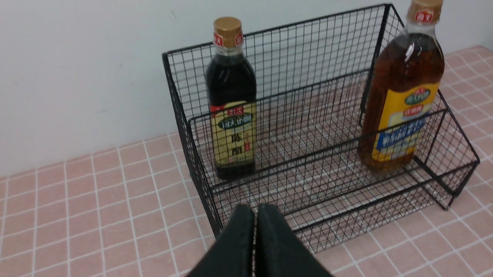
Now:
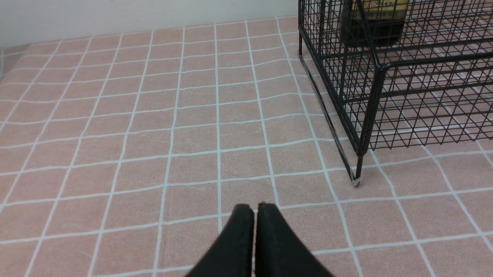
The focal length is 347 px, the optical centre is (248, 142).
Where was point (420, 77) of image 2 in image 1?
[275, 186]
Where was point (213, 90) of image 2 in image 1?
[129, 224]
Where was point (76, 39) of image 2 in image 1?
out of view
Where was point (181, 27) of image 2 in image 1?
[89, 156]
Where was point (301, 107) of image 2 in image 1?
[197, 230]
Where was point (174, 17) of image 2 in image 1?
[81, 148]
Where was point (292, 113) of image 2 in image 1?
[192, 237]
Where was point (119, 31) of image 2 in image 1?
[32, 167]
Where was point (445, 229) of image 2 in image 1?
out of view
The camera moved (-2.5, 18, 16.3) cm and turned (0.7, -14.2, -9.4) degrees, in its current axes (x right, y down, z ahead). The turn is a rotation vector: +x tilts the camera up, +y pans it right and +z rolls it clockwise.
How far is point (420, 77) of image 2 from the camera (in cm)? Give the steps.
Same point in image 1: (275, 186)
Lens distortion: small
With the camera's turn undone = (275, 186) rotated by (-0.7, 14.2, 9.4) degrees = (356, 204)
Disparity in y = 204 - 77 = 127 px
Pixels from centre = 204 - 142 = 62 px
Depth = (focal length * move down - pixels from centre * move ahead) / disparity = (347 * 18 - 62 * 16.3) / 127 = (6246 - 1010.6) / 127 = 5235.4 / 127 = 41.2 cm
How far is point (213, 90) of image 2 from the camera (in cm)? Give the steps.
Same point in image 1: (129, 224)
Lens distortion: small
With the camera's turn undone = (129, 224) rotated by (-0.7, 14.2, 9.4) degrees = (207, 211)
Disparity in y = 211 - 90 = 121 px
Pixels from centre = 211 - 142 = 69 px
Depth = (focal length * move down - pixels from centre * move ahead) / disparity = (347 * 18 - 69 * 16.3) / 121 = (6246 - 1124.7) / 121 = 5121.3 / 121 = 42.3 cm
